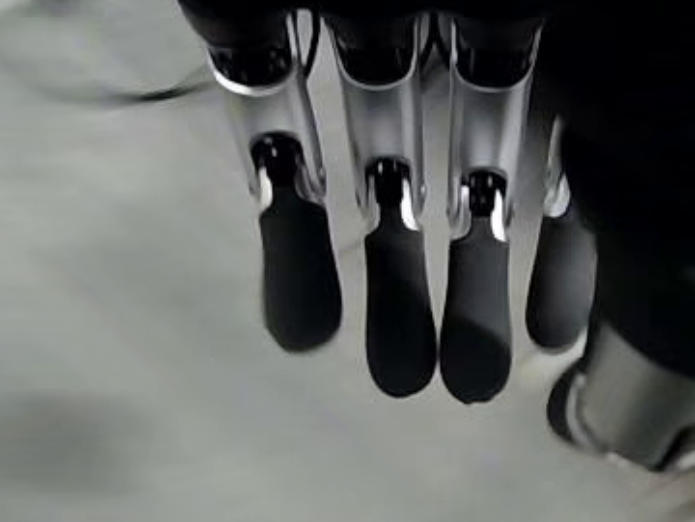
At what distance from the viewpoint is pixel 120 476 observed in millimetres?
565

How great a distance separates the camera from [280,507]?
1.911 feet

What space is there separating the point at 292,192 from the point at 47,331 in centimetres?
53.4

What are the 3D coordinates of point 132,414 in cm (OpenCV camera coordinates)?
(-19.2, 14.1, 58.6)

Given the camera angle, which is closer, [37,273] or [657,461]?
[657,461]

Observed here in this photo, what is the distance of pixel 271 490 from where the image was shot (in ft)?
1.923

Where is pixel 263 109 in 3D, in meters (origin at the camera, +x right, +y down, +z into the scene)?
(-0.017, -0.033, 0.134)

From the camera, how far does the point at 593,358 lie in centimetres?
17.1

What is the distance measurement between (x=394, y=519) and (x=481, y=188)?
1.783 feet

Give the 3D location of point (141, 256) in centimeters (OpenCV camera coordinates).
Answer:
(-20.0, -0.4, 64.2)

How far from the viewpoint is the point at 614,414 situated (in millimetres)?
174

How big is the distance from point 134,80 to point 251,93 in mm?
636

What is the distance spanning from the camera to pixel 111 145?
0.674m

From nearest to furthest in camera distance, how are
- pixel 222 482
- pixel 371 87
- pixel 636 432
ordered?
1. pixel 371 87
2. pixel 636 432
3. pixel 222 482

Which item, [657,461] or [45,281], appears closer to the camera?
[657,461]

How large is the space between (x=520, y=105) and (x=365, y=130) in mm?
38

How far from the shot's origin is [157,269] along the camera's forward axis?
64.0 cm

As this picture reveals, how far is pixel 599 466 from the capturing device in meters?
0.689

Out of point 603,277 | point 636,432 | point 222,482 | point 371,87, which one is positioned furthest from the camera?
point 222,482

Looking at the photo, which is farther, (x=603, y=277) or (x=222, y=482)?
(x=222, y=482)

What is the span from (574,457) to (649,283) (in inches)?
26.70

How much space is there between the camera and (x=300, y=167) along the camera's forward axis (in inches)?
5.89
